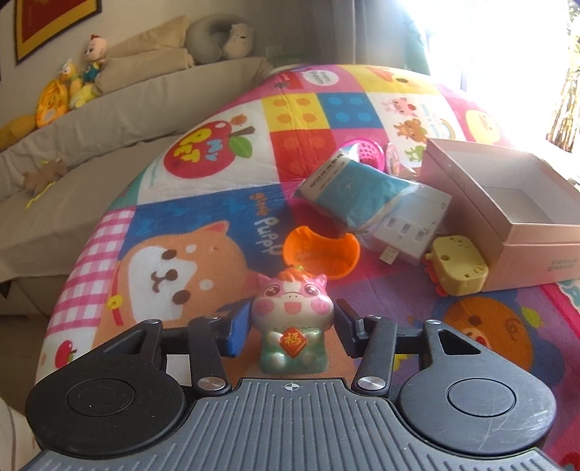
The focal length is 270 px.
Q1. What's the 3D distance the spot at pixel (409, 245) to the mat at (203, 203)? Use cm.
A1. 24.5 centimeters

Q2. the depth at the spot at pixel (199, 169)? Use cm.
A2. 35.3 centimeters

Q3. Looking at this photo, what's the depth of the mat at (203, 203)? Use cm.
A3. 32.9 centimeters

